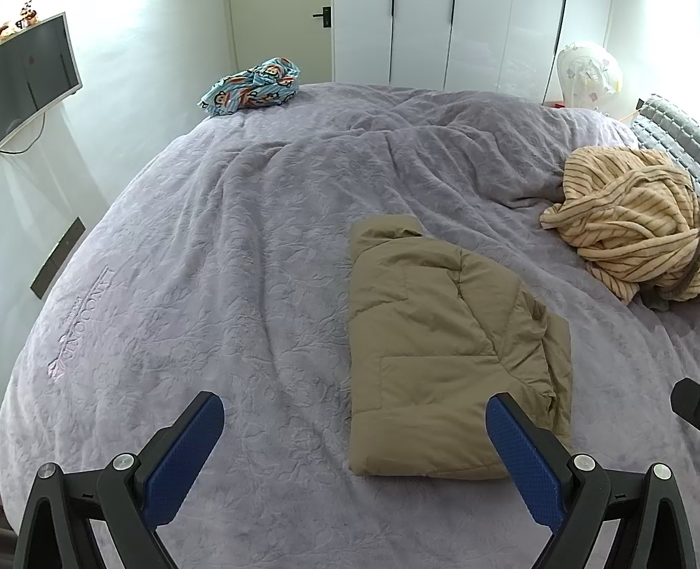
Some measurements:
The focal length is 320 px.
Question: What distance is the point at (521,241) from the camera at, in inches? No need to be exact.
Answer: That's 25 in.

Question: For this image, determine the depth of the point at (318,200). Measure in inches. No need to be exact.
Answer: Approximately 26 in.

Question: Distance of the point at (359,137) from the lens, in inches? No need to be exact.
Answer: About 30 in from the camera.

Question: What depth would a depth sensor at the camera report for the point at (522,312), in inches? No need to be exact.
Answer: Its depth is about 14 in.

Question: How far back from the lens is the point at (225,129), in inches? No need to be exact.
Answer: Looks like 37 in.

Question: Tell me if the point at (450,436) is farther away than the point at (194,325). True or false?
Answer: false

